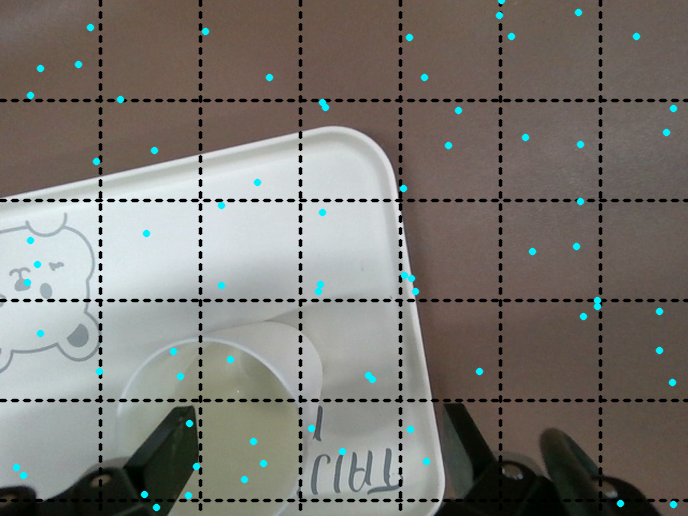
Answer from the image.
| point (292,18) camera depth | 226 mm |
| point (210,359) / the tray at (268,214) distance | 84 mm |
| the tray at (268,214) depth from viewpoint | 231 mm |
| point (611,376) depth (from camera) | 214 mm |
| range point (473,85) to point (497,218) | 71 mm |
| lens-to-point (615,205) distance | 210 mm |
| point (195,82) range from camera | 234 mm |
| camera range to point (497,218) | 218 mm |
